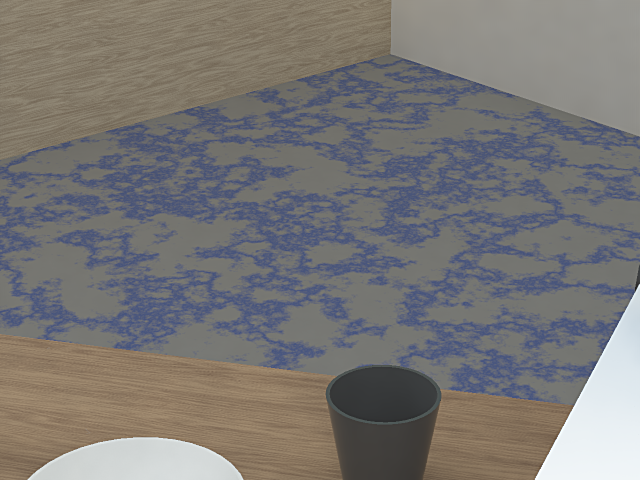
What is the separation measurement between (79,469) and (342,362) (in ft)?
5.223

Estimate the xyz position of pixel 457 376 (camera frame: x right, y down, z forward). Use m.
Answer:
(0.249, 0.247, 2.596)

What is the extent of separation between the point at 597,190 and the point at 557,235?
28.5 centimetres

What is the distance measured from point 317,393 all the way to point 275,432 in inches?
2.74

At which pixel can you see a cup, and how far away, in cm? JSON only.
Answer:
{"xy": [383, 403], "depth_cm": 110.7}

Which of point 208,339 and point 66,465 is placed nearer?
point 66,465

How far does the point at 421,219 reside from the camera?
10.607 ft

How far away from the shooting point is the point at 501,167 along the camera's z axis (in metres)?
3.515

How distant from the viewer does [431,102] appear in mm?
3955

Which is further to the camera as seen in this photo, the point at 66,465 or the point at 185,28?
the point at 185,28

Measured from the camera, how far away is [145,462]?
108.3 cm

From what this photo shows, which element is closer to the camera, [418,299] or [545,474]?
[545,474]

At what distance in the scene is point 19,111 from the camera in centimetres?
358.0

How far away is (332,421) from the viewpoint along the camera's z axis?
105.7cm

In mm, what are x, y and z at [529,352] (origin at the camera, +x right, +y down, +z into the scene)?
(390, 210, 2674)

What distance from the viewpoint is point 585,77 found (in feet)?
12.429

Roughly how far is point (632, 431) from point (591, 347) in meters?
2.156

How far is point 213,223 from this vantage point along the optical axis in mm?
3222
